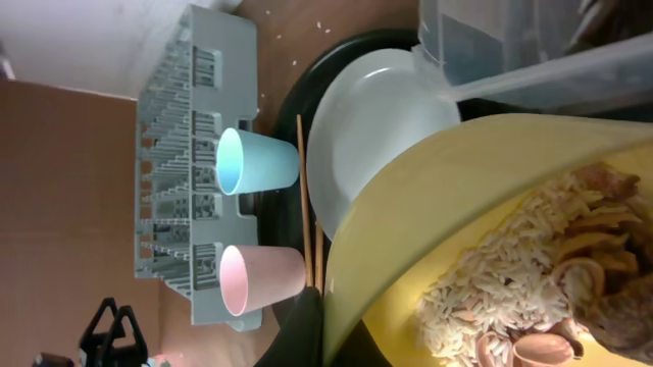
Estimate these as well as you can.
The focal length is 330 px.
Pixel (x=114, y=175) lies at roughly 101.1 centimeters from the camera.
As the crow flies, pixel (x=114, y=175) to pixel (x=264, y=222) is 78.5 centimeters.
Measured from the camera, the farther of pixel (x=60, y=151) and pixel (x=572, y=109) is pixel (x=60, y=151).
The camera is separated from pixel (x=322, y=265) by 37.4 centimeters.
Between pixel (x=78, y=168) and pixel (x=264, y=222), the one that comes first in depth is pixel (x=264, y=222).
